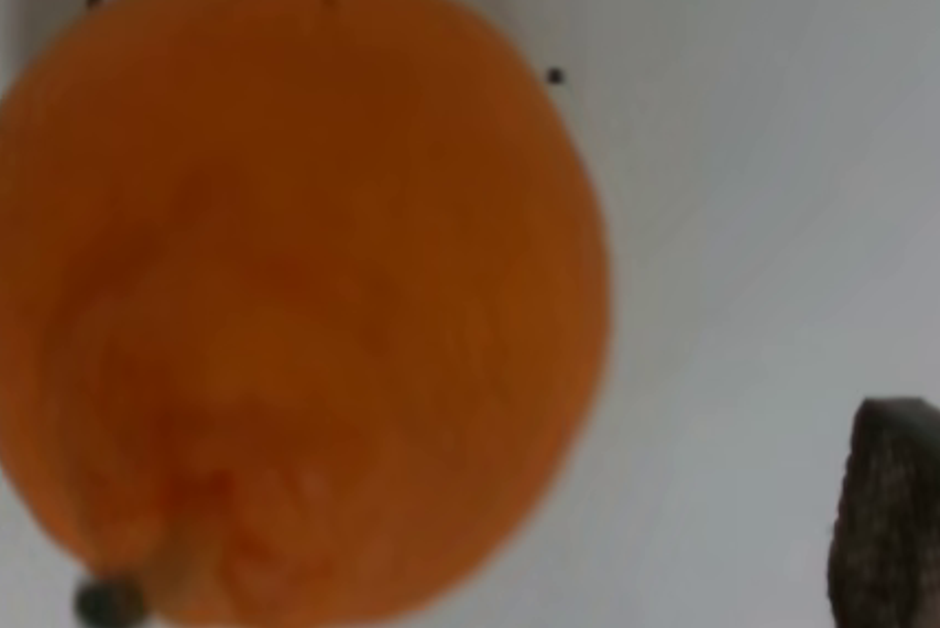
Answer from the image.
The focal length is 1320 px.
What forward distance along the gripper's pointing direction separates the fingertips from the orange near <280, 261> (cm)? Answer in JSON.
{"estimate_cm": 2.2}
